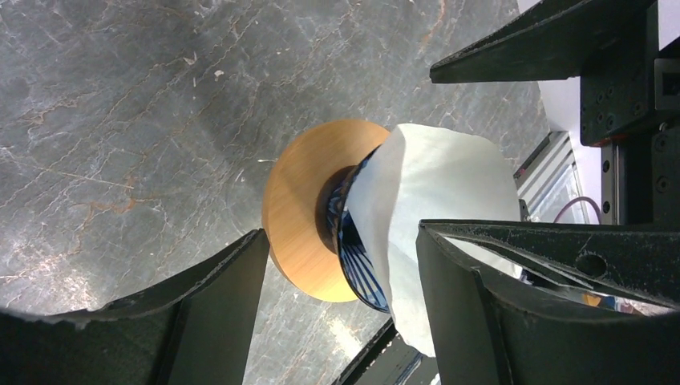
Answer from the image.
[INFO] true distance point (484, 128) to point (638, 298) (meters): 0.468
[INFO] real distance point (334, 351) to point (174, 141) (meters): 0.290
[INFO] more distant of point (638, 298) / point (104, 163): point (104, 163)
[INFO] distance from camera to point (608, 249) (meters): 0.113
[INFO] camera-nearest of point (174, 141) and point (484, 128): point (174, 141)
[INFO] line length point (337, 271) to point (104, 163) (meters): 0.202
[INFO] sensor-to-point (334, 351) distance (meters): 0.407
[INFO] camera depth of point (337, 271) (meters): 0.223
